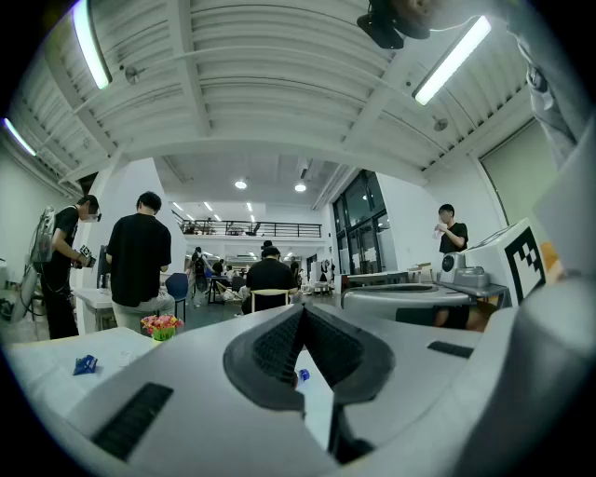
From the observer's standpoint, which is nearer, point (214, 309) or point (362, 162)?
point (362, 162)

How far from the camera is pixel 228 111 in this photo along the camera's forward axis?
120.9 centimetres

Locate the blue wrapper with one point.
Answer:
(84, 364)

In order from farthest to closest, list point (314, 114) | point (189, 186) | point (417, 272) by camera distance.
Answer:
point (189, 186), point (417, 272), point (314, 114)

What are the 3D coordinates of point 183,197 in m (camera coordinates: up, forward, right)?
(2.004, 6.104, -6.251)

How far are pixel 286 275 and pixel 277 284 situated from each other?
14.6cm

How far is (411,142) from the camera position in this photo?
159.7 cm

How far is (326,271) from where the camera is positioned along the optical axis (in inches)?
251.20

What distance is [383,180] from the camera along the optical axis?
134.80 inches

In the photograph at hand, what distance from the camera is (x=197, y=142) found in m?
1.305

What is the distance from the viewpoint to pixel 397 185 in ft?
9.758

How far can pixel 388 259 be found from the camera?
3590 millimetres

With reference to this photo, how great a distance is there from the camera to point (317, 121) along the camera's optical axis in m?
1.462

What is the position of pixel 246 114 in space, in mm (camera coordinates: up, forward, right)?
(1415, 1288, -641)

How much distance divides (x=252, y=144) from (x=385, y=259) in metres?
4.193

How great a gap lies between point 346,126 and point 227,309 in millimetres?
4172

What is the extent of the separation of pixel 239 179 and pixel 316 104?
235.08 inches

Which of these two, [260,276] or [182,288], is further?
[182,288]
